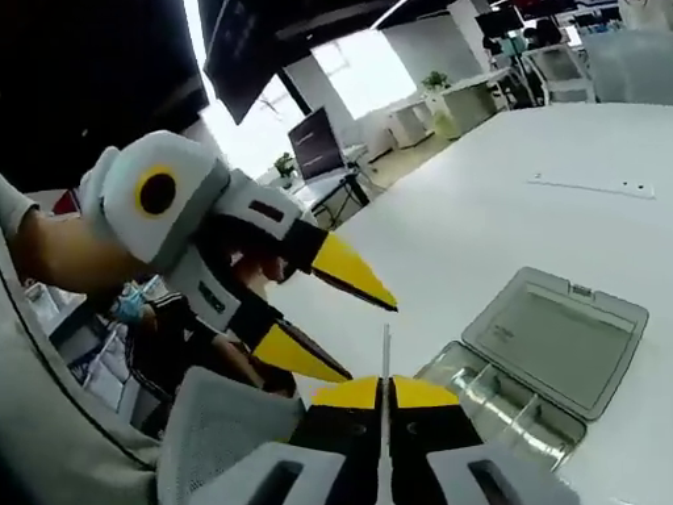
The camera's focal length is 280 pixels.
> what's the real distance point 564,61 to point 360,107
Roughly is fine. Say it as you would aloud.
Three hundred sixty-two centimetres.
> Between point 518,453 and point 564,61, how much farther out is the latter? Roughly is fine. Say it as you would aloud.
Ninety-one centimetres.
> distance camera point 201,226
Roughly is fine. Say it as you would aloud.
Sixteen centimetres.
